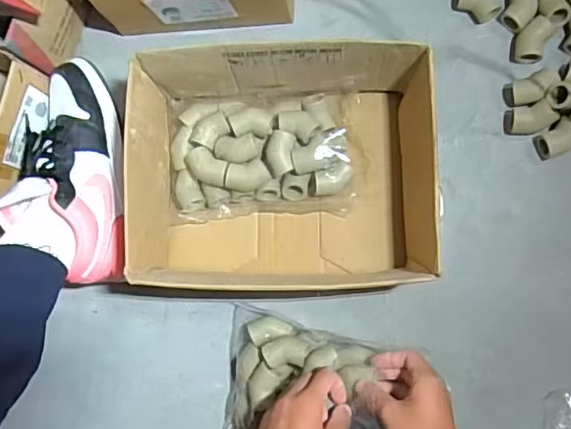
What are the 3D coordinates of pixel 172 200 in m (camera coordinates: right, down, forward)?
(-0.128, -0.016, 0.622)

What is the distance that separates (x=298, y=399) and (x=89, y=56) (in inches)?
19.37

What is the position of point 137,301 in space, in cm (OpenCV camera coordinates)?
(-17.7, 10.3, 65.1)

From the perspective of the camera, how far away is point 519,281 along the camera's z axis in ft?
1.958

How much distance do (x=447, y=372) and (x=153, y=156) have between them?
1.293ft

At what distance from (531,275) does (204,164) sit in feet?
1.235

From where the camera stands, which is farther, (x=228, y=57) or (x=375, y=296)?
(x=375, y=296)

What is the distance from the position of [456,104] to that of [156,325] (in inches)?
16.95

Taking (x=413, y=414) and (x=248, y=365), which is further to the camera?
(x=248, y=365)

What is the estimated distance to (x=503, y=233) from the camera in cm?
60.2

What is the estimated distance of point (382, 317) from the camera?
0.609 meters

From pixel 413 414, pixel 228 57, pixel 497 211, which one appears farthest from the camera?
pixel 497 211

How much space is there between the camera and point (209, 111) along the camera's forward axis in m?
0.618

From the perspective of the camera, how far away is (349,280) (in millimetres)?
599

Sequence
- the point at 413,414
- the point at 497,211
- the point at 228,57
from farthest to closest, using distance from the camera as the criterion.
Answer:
the point at 497,211 → the point at 228,57 → the point at 413,414

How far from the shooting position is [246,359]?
23.22 inches

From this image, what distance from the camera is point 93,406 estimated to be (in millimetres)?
641

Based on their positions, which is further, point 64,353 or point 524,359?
point 64,353

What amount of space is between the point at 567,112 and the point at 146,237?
45.3 cm

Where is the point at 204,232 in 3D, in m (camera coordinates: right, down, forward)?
(-0.092, 0.021, 0.623)

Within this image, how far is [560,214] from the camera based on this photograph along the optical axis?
23.29 inches

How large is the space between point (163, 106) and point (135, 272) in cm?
19.6

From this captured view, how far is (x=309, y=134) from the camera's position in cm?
58.9
